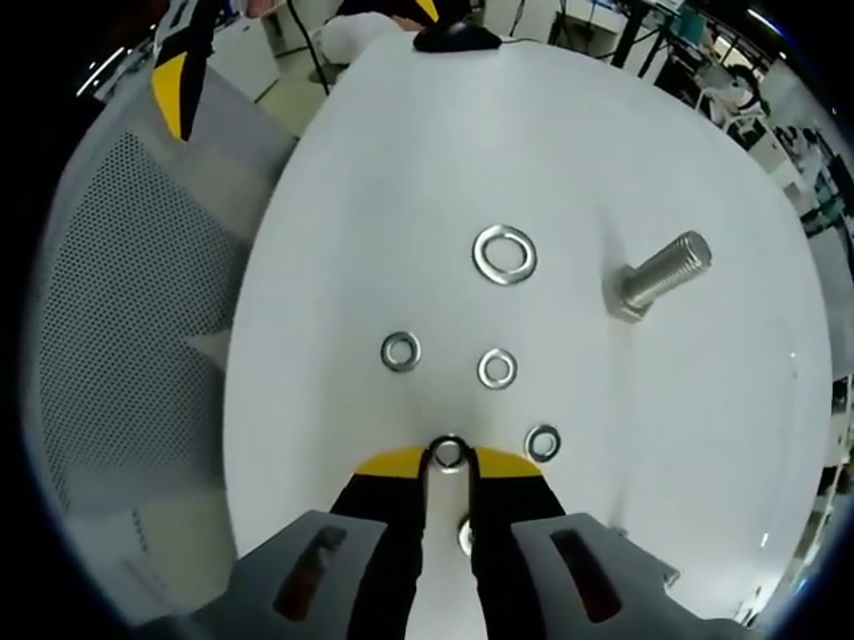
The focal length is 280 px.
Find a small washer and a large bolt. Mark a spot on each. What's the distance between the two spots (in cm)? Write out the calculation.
Small washer: at (402, 336), depth ≈ 13.3 cm
Large bolt: at (635, 287), depth ≈ 11.6 cm
Difference in the image plane ≈ 11.8 cm
Depth difference = 13.3 − 11.6 = 1.7 cm
Distance = √(difference in the image plane² + depth difference²) = √(11.8² + 1.7²) = 11.9 cm
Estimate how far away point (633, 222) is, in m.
0.151
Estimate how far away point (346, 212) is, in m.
0.150
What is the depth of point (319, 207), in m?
0.152
